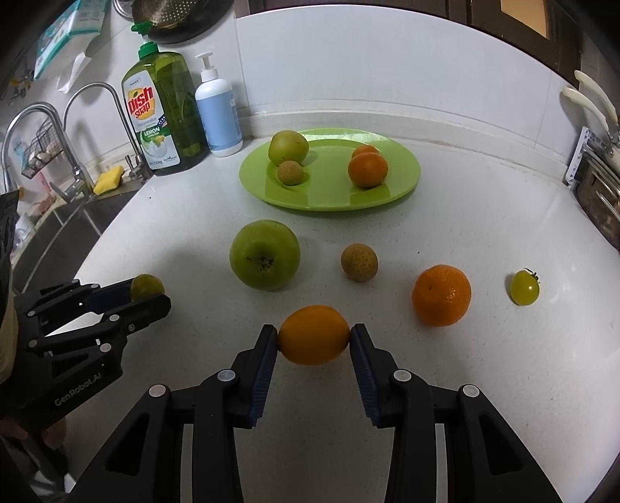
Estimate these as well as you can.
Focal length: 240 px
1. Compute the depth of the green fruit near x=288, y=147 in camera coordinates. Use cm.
25.9
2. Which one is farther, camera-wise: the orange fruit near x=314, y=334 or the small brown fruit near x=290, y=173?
small brown fruit
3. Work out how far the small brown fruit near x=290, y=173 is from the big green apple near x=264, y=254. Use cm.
13.3
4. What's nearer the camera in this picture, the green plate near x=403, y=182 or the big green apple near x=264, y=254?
big green apple
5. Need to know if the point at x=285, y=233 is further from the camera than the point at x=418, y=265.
No
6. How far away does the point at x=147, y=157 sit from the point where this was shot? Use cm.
31.2
